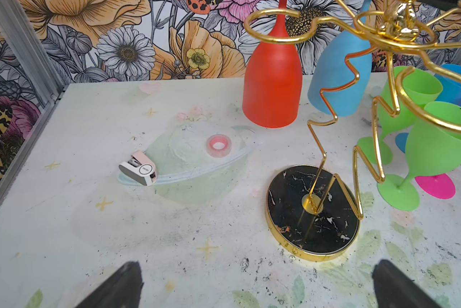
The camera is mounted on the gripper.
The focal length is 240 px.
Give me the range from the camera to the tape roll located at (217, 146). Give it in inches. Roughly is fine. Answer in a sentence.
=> The camera is separated from the tape roll located at (217, 146) by 19 in.
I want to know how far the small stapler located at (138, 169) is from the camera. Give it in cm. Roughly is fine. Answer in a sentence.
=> The estimated depth of the small stapler located at (138, 169) from the camera is 41 cm.
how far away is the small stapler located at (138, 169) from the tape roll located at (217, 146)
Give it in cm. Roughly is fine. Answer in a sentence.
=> The direct distance between the tape roll located at (217, 146) and the small stapler located at (138, 169) works out to 15 cm.
